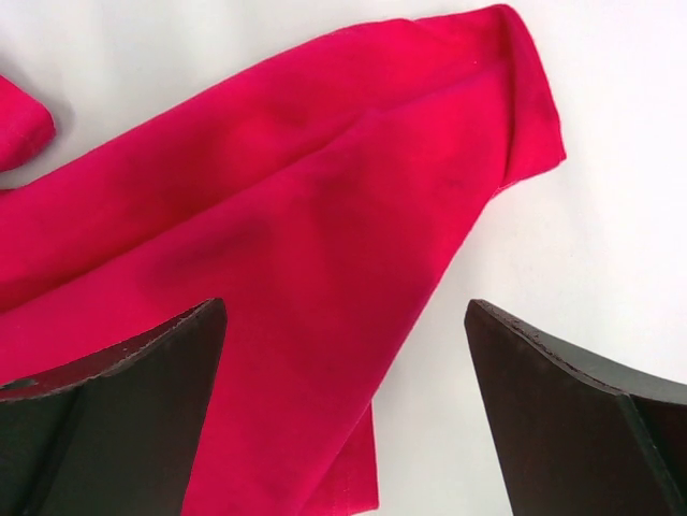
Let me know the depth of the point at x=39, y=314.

17.9 cm

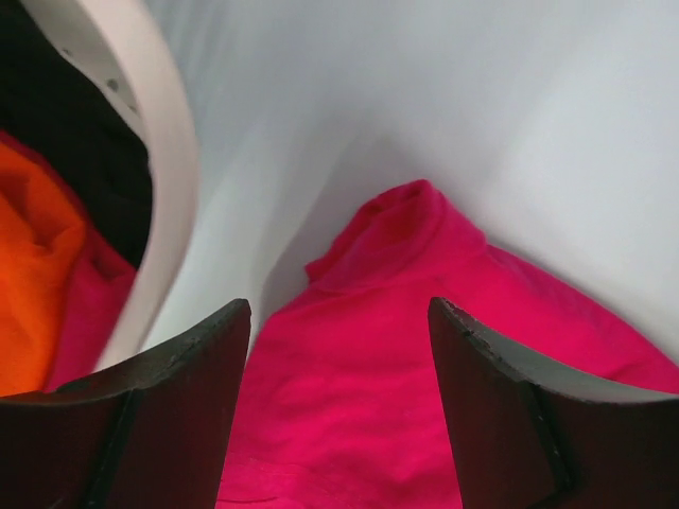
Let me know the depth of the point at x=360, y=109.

18.9 cm

